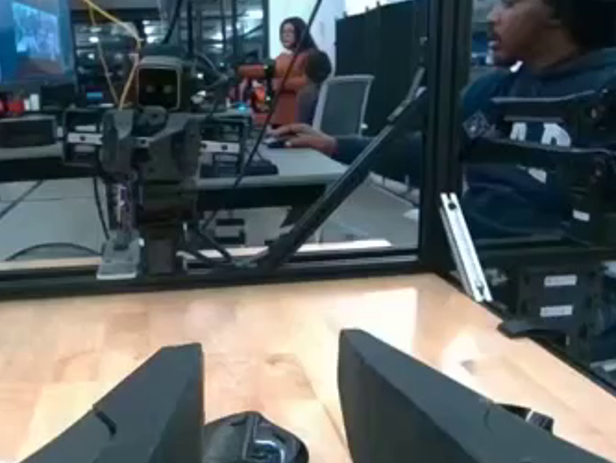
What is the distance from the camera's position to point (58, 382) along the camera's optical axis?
51.3cm

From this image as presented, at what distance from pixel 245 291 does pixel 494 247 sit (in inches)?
13.74

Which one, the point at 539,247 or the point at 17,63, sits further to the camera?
the point at 17,63

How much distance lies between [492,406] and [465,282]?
70.3cm

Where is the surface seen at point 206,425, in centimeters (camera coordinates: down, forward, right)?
(13.7, 41.6, -7.3)

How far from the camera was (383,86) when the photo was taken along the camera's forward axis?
133.96 inches

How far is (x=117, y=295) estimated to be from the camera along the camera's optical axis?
0.731 meters

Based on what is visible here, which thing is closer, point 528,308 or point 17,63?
point 528,308

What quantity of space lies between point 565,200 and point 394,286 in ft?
1.039

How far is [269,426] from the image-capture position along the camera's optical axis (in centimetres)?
41.0

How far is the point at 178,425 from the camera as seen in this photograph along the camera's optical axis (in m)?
0.074

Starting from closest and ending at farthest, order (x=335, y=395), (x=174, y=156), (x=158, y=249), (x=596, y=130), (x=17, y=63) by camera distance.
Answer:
(x=335, y=395) → (x=174, y=156) → (x=158, y=249) → (x=596, y=130) → (x=17, y=63)

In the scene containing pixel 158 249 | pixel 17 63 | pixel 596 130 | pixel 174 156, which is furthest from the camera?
pixel 17 63

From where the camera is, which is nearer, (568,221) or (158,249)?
(158,249)

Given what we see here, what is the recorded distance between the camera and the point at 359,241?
0.912 m

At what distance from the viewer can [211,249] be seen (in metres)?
0.821

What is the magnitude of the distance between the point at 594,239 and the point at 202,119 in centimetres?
58.7

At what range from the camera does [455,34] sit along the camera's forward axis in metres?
0.774

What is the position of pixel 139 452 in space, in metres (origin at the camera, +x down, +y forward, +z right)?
(0.024, 0.061, -0.018)

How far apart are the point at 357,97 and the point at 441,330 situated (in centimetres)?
282.5

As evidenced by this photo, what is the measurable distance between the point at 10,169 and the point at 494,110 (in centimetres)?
86.2

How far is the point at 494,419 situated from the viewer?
7.4 centimetres

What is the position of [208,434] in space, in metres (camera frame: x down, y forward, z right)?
(0.138, 0.399, -0.069)
